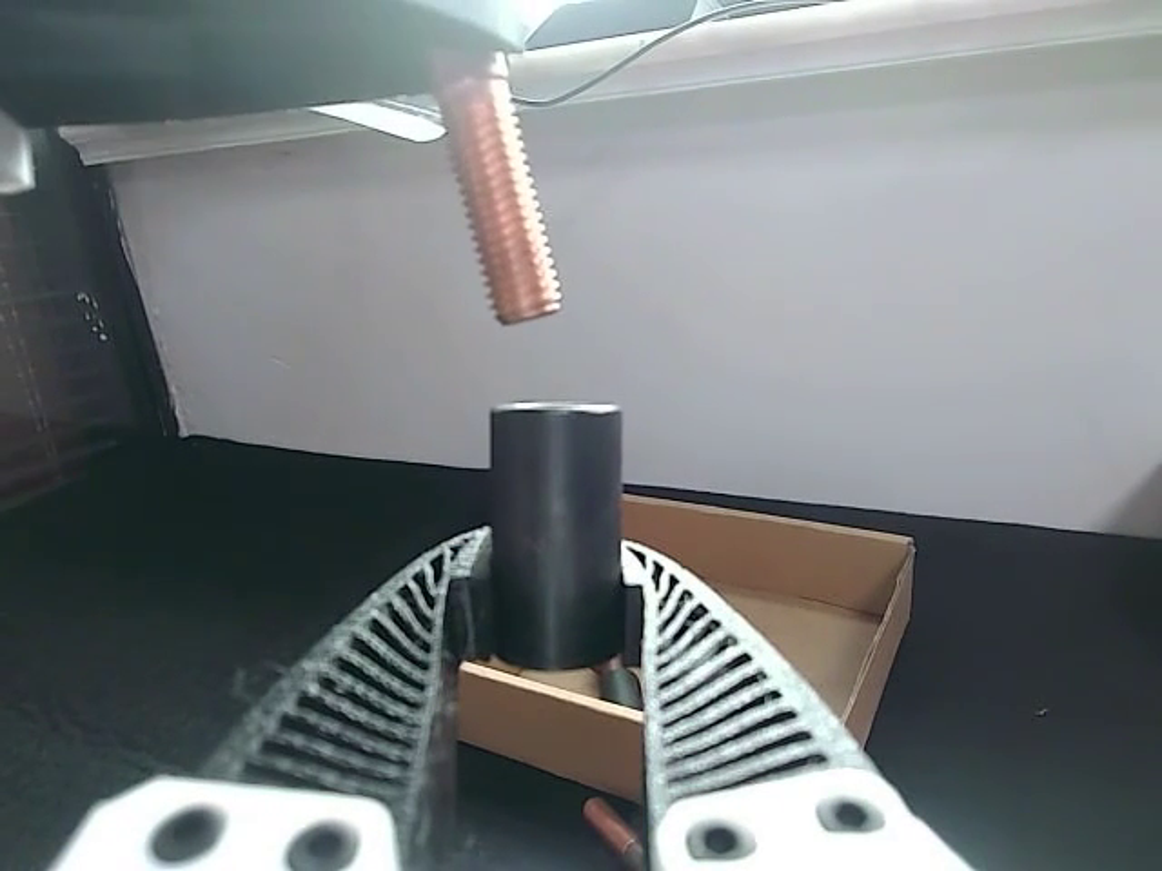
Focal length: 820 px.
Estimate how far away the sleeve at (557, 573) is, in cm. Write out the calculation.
Actual size ≈ 3.8 cm
Edge pixels: (554, 404), (559, 669)
Size in the image = sqrt((559 - 554)^2 + (669 - 404)^2) = 265 px
Distance from the camera = focal length * actual size / size in the image = 820 * 3.8 / 265 = 11.8 cm
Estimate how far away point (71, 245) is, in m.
0.730
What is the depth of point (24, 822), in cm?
30.8
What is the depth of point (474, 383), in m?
0.625
